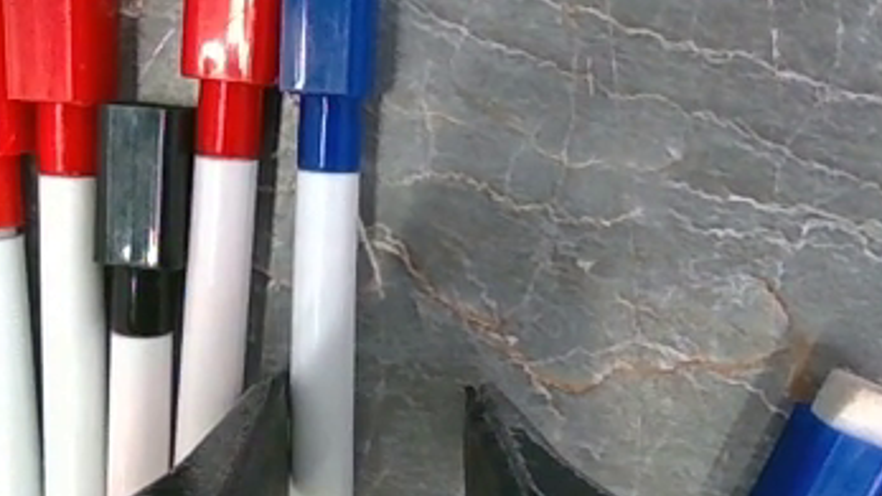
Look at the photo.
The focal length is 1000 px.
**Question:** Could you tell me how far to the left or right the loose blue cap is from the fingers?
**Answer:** 6.3 cm to the right

